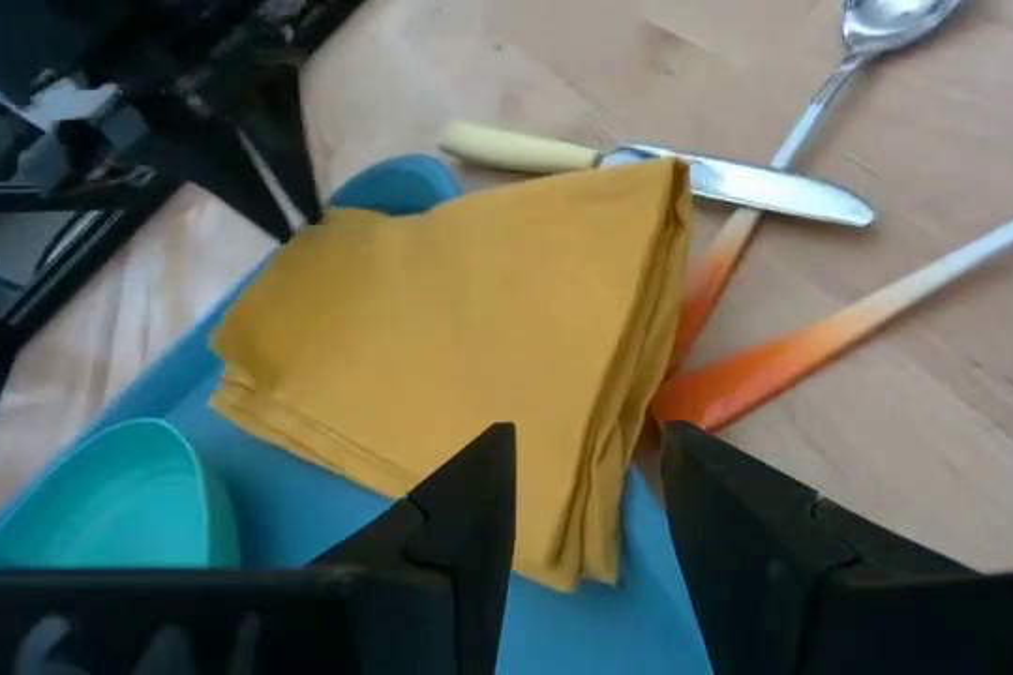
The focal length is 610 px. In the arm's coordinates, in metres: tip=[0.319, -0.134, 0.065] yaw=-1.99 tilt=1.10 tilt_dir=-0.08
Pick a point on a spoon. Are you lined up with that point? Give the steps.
Spoon: at (873, 29)
Going straight down, the gripper lands at: (715, 549)
Offset right in the picture ≈ 0.087 m
Offset up in the picture ≈ 0.149 m
Picture right, in the arm's axes = (cos(yaw), sin(yaw)) = (cos(-1.99), sin(-1.99)) = (-0.407, -0.913)
Picture up, in the arm's axes = (-sin(yaw), cos(yaw)) = (0.913, -0.407)
Move = offset right × picture right + offset up × picture up = 0.087 × (-0.407, -0.913) + 0.149 × (0.913, -0.407) = (0.101, -0.140) m
Target = tip + move = (0.319, -0.134) + (0.101, -0.140) = (0.420, -0.274) m
Length of the move = √(0.101² + (-0.140)²) = 0.173 m
Lined up (within 0.02 m)? 0.173 ≥ 0.02, so no
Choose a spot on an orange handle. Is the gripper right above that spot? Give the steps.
Orange handle: at (826, 347)
Going straight down, the gripper lands at: (715, 549)
Offset right in the picture ≈ 0.041 m
Offset up in the picture ≈ 0.047 m
Picture right, in the arm's axes = (cos(yaw), sin(yaw)) = (cos(-1.99), sin(-1.99)) = (-0.407, -0.913)
Picture up, in the arm's axes = (-sin(yaw), cos(yaw)) = (0.913, -0.407)
Move = offset right × picture right + offset up × picture up = 0.041 × (-0.407, -0.913) + 0.047 × (0.913, -0.407) = (0.026, -0.057) m
Target = tip + move = (0.319, -0.134) + (0.026, -0.057) = (0.345, -0.191) m
Length of the move = √(0.026² + (-0.057)²) = 0.063 m
Lined up (within 0.02 m)? 0.063 ≥ 0.02, so no
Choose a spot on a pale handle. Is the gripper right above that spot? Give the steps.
Pale handle: at (509, 145)
Going straight down, the gripper lands at: (715, 549)
Offset right in the picture ≈ -0.056 m
Offset up in the picture ≈ 0.189 m
Picture right, in the arm's axes = (cos(yaw), sin(yaw)) = (cos(-1.99), sin(-1.99)) = (-0.407, -0.913)
Picture up, in the arm's axes = (-sin(yaw), cos(yaw)) = (0.913, -0.407)
Move = offset right × picture right + offset up × picture up = -0.056 × (-0.407, -0.913) + 0.189 × (0.913, -0.407) = (0.195, -0.026) m
Target = tip + move = (0.319, -0.134) + (0.195, -0.026) = (0.514, -0.160) m
Length of the move = √(0.195² + (-0.026)²) = 0.197 m
Lined up (within 0.02 m)? 0.197 ≥ 0.02, so no
